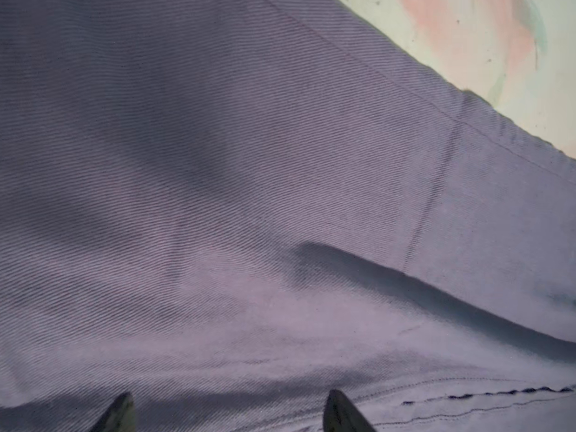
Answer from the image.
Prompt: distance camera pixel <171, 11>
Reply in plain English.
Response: Its depth is about 12.1 cm.

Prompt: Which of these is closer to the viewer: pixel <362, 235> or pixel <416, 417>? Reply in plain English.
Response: Looks like pixel <362, 235>.

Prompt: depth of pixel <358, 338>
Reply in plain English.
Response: The depth is 22.2 cm.

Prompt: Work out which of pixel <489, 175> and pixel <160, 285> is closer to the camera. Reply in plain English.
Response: Pixel <160, 285> is the nearer one.

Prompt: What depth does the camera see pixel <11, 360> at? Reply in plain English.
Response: 11.5 cm from the camera.

